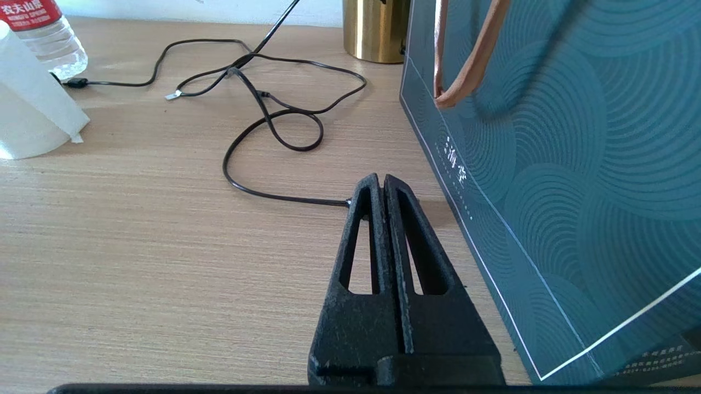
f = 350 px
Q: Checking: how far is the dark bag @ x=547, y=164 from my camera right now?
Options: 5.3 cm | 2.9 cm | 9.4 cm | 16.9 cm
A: 16.9 cm
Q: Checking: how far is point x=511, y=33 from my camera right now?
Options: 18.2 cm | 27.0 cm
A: 18.2 cm
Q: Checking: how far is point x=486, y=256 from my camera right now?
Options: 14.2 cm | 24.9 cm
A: 24.9 cm
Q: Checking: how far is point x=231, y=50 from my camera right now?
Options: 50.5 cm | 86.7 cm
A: 50.5 cm
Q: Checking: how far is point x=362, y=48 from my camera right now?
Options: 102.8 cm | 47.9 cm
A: 47.9 cm
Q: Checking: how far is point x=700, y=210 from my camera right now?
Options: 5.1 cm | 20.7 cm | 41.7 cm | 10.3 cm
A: 10.3 cm
